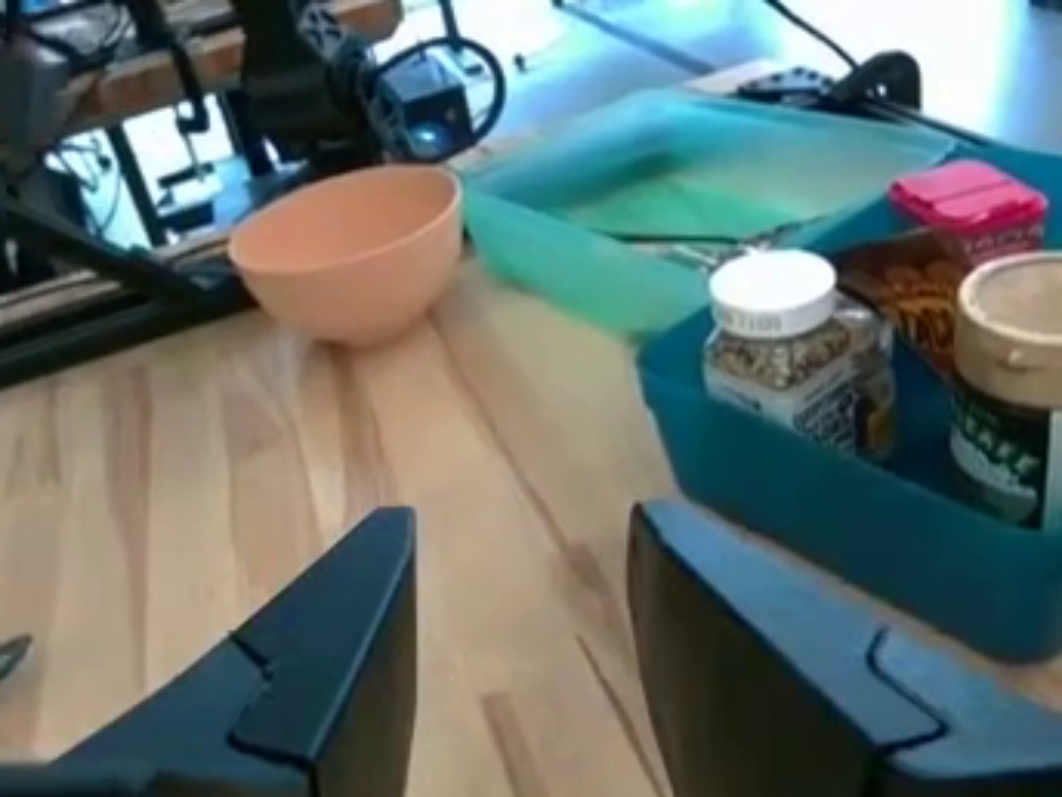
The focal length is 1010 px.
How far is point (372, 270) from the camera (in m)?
0.575
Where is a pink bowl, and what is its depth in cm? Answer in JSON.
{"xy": [316, 285], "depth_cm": 58.4}
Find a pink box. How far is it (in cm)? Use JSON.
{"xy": [967, 199], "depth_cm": 43.9}
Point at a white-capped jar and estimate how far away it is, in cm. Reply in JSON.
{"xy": [798, 350], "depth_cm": 36.1}
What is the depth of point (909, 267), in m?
0.376
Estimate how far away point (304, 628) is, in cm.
7.6
